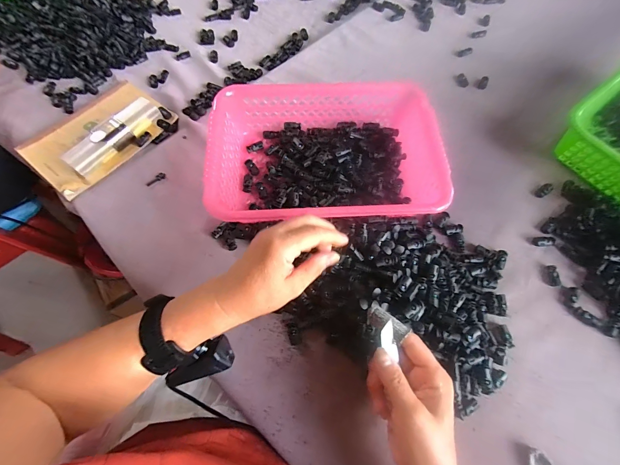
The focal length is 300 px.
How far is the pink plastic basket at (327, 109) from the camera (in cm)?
43.6
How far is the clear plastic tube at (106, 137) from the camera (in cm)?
47.3
